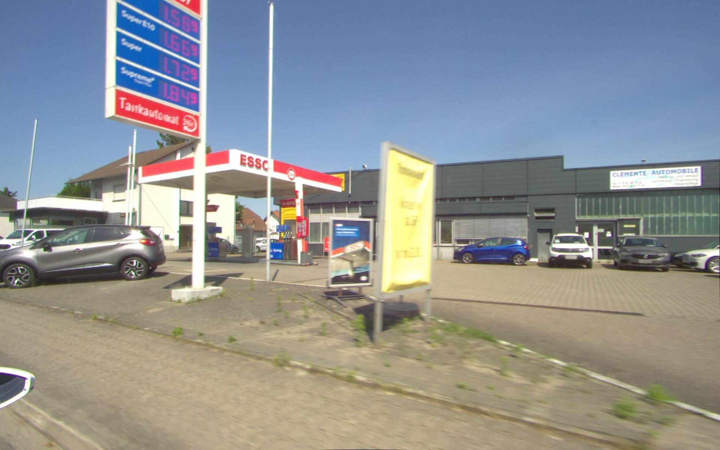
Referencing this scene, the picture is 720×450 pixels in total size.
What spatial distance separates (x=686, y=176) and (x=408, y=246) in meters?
22.5

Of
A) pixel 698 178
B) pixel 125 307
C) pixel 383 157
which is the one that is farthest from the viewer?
pixel 698 178

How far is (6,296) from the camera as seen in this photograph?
8215mm

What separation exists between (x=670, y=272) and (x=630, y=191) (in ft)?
23.5

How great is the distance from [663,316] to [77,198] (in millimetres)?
39422

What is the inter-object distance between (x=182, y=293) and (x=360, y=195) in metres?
20.2

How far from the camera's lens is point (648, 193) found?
20.3 metres

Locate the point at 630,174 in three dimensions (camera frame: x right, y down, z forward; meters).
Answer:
(15.00, -3.09, 20.45)

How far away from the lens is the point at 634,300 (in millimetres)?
7938

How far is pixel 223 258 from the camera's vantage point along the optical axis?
2129 cm

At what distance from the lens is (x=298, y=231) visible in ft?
60.2

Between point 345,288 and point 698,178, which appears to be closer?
point 345,288

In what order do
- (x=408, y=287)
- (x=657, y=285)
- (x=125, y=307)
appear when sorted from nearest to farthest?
1. (x=408, y=287)
2. (x=125, y=307)
3. (x=657, y=285)

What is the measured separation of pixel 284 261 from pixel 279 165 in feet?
14.8

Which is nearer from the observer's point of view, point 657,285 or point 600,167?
point 657,285

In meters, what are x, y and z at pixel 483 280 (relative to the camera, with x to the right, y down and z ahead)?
(4.00, 1.52, 12.01)

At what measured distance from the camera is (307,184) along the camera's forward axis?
19.4 metres

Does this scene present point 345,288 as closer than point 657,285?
Yes

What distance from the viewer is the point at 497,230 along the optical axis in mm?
21429

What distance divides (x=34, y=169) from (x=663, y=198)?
1304 inches

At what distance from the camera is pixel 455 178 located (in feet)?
79.3

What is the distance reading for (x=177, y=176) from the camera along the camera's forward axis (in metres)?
17.5

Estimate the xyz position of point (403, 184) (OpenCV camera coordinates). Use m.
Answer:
(0.52, -0.56, 4.49)
